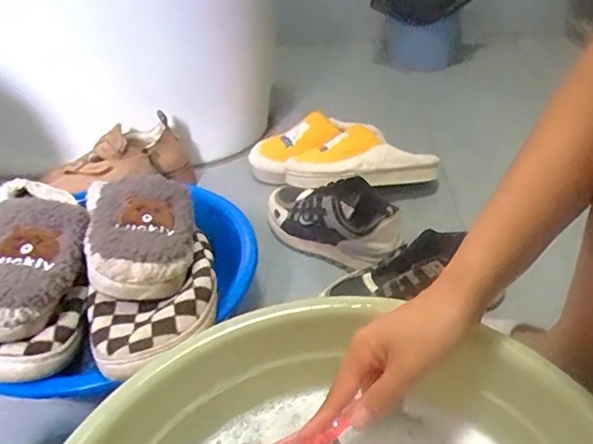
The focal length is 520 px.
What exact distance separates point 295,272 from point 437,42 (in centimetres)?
88.8

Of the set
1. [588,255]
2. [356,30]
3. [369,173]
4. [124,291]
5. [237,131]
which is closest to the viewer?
[588,255]

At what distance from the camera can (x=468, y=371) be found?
43.0 cm

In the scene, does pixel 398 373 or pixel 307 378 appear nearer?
pixel 398 373

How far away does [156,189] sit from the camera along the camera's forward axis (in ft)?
1.902

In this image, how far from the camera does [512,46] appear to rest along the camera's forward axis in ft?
4.414

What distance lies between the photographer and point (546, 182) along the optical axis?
0.350m

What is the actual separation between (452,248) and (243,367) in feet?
1.021

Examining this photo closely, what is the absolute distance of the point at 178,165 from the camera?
2.894ft

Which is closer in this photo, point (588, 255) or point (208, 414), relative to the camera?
point (588, 255)

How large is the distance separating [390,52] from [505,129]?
36.1 cm

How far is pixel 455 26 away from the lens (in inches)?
52.51

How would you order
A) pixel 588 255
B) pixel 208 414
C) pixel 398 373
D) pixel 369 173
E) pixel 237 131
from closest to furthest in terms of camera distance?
pixel 398 373, pixel 588 255, pixel 208 414, pixel 369 173, pixel 237 131

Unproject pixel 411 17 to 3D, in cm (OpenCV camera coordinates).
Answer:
(25.7, -45.7, 113.6)

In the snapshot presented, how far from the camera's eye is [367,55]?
1278mm

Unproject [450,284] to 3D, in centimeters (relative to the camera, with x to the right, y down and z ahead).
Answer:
(10.8, 4.4, 35.5)

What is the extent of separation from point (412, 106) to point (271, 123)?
0.417 meters

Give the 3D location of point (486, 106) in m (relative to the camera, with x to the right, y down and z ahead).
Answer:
(0.496, -0.302, 1.317)

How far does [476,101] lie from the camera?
4.325ft

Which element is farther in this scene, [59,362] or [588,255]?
[59,362]

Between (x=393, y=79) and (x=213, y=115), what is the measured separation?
0.549 metres

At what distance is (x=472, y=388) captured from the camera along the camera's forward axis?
42.7 centimetres

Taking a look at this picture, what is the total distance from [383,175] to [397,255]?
200 millimetres
